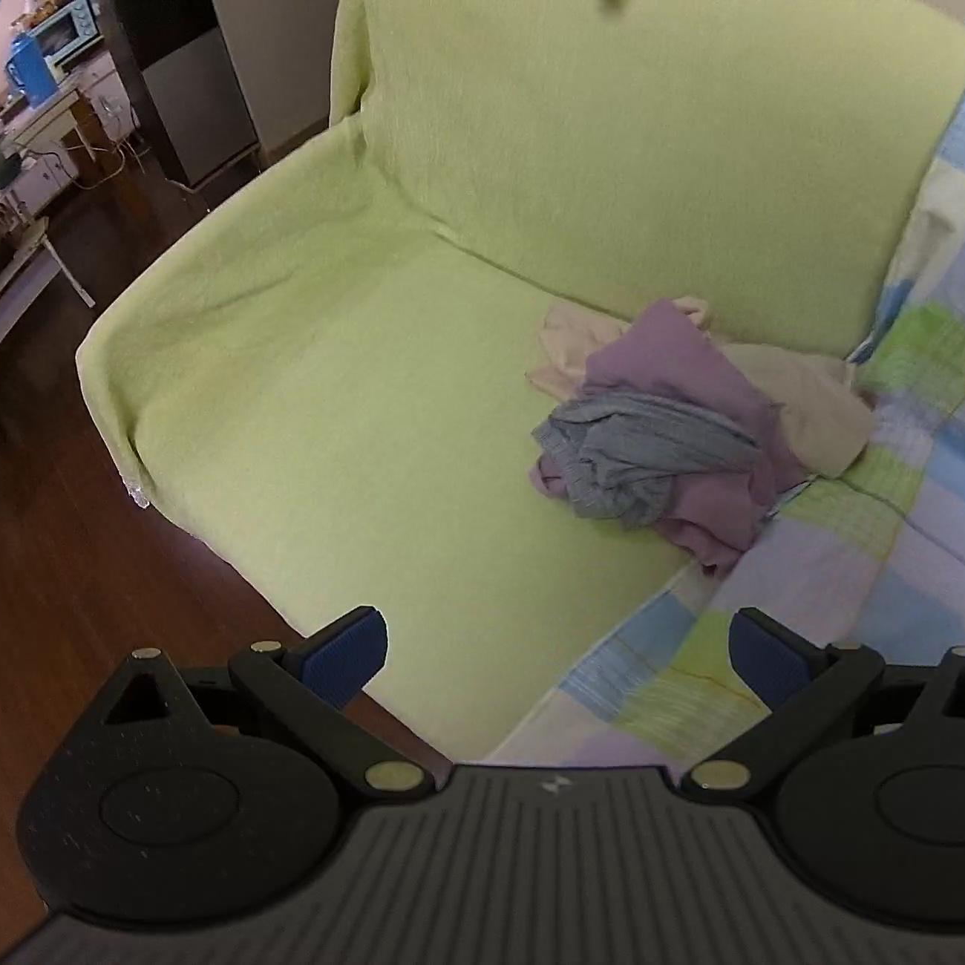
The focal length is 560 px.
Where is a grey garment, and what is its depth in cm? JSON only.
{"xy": [615, 450], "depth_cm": 54.6}
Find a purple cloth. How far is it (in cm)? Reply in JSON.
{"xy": [664, 356], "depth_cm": 54.5}
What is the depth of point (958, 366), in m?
0.45
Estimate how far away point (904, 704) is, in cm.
7.9
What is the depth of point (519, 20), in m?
0.44
